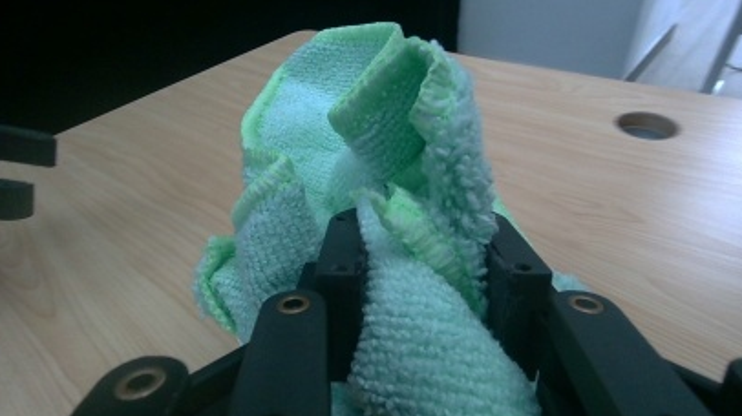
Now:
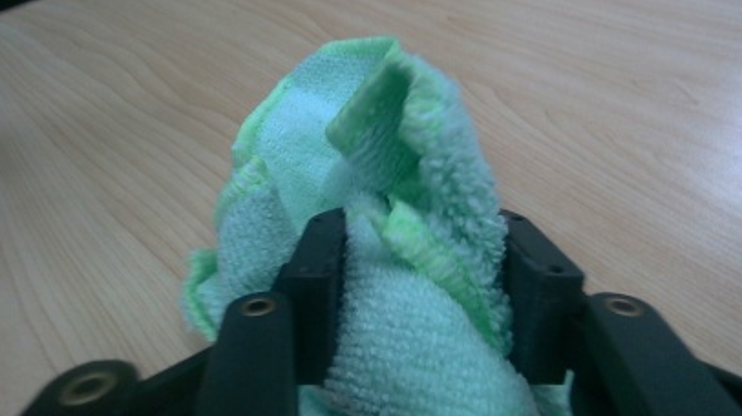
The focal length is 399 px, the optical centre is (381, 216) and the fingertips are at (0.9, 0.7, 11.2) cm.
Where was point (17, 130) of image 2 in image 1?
[67, 219]
